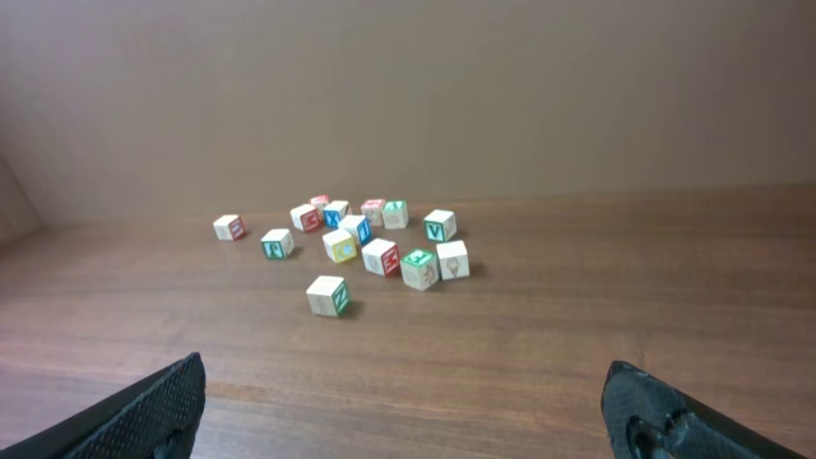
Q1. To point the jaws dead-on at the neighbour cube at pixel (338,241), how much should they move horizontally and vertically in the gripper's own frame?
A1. Left: 0.084 meters / down: 0.158 meters

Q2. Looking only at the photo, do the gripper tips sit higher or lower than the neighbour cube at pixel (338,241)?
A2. Lower

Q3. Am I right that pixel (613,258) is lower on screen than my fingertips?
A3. No

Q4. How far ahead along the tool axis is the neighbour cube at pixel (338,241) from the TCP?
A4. 0.389 meters

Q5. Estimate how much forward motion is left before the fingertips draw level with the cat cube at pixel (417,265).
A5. 0.303 meters

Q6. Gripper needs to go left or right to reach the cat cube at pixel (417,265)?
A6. Right

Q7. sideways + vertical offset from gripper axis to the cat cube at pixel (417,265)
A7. Right: 0.012 meters / down: 0.143 meters

